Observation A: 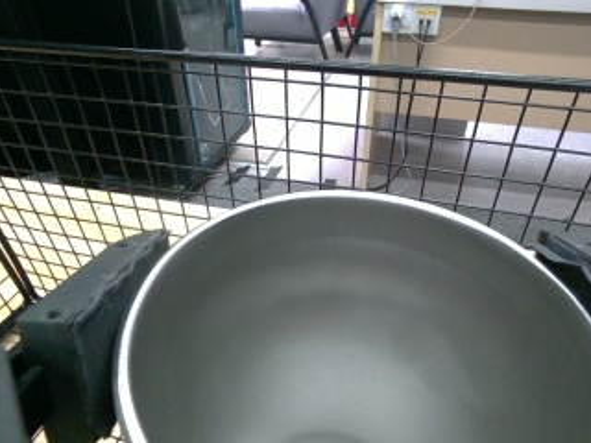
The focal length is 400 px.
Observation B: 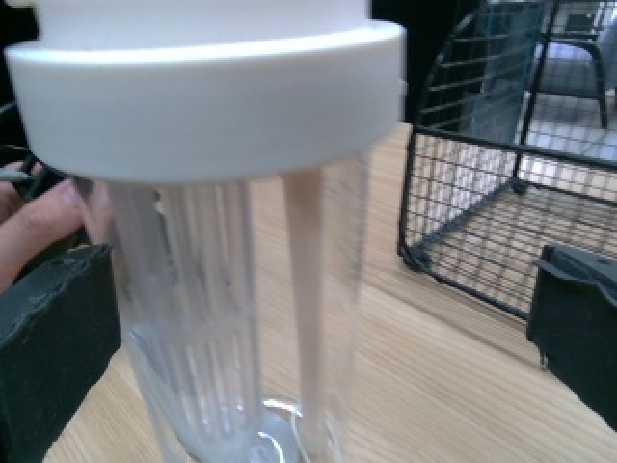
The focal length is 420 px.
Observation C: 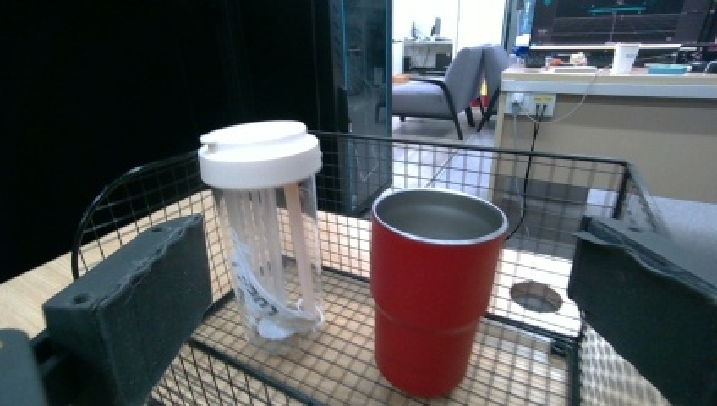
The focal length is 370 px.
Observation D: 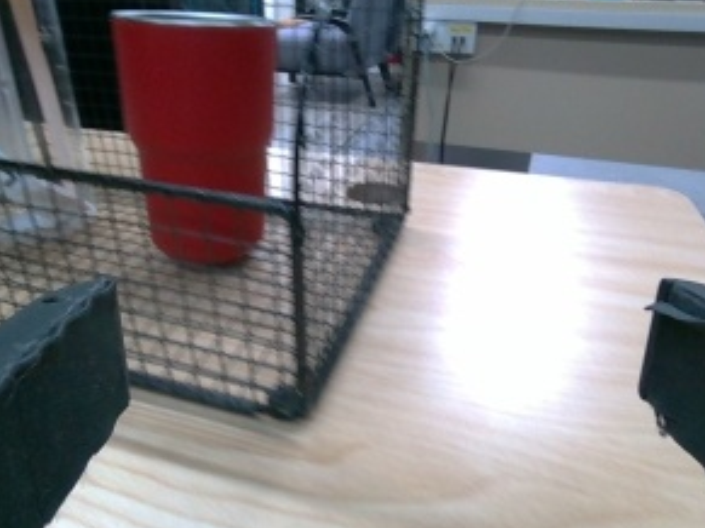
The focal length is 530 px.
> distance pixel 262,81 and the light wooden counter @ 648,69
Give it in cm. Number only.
144
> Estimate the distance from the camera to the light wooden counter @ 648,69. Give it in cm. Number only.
138
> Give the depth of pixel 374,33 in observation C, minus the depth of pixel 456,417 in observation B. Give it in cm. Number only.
154
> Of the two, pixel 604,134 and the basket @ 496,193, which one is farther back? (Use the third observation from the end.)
pixel 604,134
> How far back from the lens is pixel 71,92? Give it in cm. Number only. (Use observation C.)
102
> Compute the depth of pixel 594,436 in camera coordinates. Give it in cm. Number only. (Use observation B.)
19
